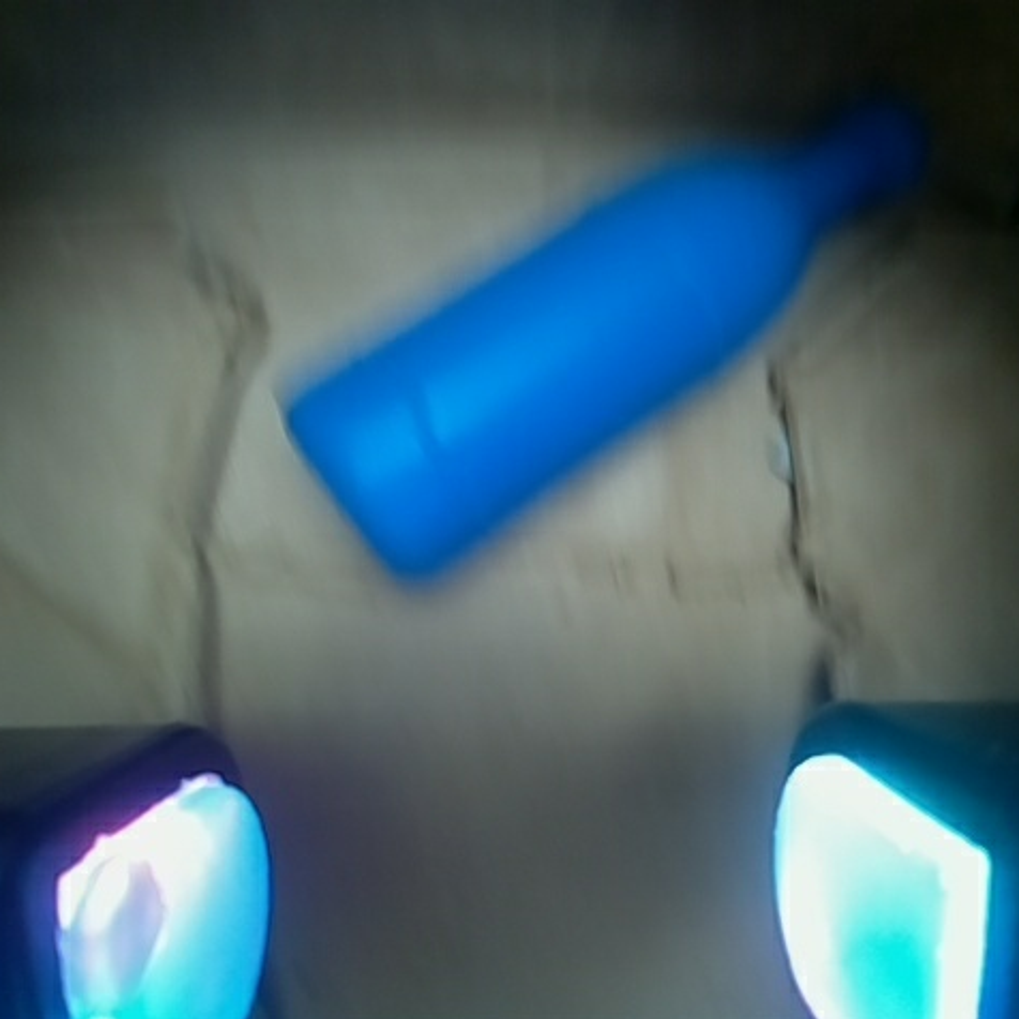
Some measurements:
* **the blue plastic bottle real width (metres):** 0.030
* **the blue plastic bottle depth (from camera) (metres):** 0.094
